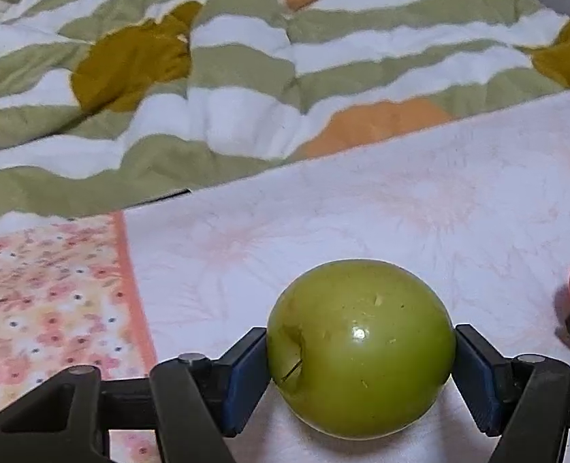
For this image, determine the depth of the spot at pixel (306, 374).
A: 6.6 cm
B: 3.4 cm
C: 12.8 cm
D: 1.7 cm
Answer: C
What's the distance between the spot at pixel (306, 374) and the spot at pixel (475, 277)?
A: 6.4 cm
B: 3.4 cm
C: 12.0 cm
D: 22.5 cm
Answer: C
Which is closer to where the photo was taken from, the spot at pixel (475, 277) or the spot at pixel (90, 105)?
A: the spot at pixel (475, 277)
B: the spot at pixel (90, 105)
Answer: A
